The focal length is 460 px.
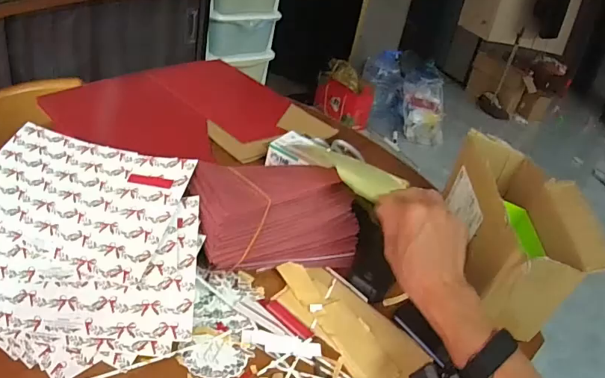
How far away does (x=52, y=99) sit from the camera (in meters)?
1.829

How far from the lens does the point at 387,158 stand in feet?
2.612

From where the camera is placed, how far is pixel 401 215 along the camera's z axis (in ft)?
1.466

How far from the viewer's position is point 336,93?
226.4 centimetres

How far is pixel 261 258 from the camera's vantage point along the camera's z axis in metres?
0.502

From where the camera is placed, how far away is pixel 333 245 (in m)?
0.537

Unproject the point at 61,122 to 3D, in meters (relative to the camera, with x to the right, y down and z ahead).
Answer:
(-0.957, -0.319, 1.699)

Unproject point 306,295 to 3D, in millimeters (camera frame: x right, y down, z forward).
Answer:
(6, 117, 500)

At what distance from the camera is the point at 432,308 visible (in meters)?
0.408

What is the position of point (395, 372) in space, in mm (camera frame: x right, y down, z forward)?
(105, 184, 450)

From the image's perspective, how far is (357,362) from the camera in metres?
0.448

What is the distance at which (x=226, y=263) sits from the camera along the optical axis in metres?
0.484
